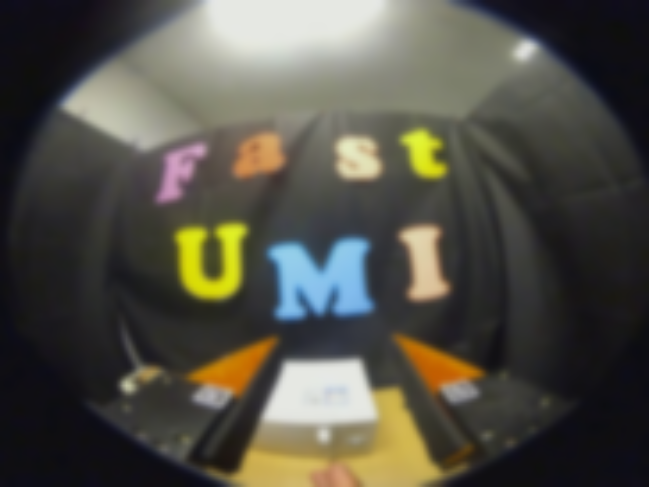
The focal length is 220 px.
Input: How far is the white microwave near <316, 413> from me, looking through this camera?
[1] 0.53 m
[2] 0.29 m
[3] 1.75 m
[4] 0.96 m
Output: [2] 0.29 m
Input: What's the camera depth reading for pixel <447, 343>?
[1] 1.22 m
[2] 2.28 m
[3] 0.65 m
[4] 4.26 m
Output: [3] 0.65 m
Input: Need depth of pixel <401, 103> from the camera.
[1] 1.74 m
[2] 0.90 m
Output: [1] 1.74 m
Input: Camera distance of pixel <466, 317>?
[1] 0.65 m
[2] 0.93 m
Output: [1] 0.65 m
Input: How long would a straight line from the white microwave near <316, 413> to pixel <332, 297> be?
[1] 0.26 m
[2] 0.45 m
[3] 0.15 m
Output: [2] 0.45 m
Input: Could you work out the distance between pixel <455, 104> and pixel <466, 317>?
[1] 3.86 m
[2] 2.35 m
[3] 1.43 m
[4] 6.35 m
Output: [2] 2.35 m
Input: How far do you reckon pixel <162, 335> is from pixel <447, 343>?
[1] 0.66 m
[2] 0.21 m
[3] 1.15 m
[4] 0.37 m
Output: [3] 1.15 m
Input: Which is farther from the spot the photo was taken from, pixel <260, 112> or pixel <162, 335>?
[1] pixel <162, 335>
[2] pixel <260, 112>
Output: [2] pixel <260, 112>
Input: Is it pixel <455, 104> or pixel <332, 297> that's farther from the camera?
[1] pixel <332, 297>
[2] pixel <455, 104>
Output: [2] pixel <455, 104>
